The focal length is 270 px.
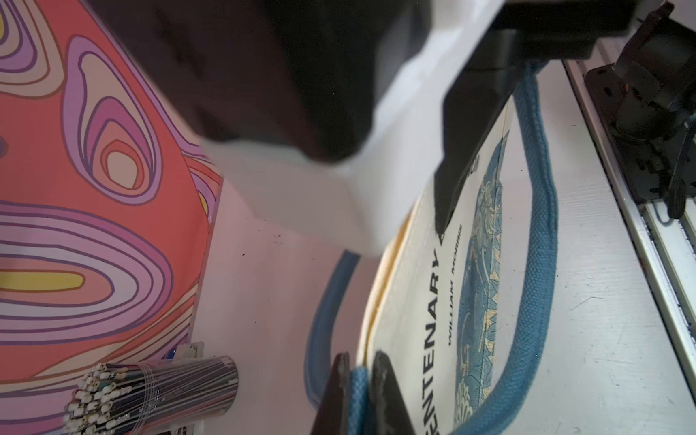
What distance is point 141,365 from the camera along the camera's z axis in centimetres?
36.5

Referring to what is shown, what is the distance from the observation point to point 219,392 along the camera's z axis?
1.408ft

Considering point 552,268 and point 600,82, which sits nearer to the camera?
point 552,268

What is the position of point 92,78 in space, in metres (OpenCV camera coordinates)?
(-0.443, -0.227, 0.492)

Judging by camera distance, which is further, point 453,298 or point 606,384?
point 606,384

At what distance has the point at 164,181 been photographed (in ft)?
1.894

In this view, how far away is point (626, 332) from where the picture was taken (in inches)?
11.24

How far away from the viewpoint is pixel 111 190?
49.5cm

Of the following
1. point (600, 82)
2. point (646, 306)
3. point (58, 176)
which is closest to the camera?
point (646, 306)

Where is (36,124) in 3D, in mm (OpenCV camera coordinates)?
(-463, -130, 424)

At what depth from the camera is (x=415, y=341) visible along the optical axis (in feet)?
0.422

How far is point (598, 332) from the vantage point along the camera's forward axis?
29.4cm

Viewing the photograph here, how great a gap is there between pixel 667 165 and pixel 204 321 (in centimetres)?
74.1

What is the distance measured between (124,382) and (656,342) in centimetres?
59.1

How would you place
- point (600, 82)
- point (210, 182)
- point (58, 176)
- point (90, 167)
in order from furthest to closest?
point (210, 182), point (90, 167), point (58, 176), point (600, 82)

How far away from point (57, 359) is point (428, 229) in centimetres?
56.5

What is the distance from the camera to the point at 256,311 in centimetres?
49.6

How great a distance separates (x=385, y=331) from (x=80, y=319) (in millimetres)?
552

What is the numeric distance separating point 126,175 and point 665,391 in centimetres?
80.7

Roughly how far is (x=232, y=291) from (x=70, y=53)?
0.460m

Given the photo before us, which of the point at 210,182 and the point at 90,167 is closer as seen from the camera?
the point at 90,167

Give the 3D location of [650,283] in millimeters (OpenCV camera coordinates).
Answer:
(346, 71, 296)

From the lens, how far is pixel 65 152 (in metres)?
0.448
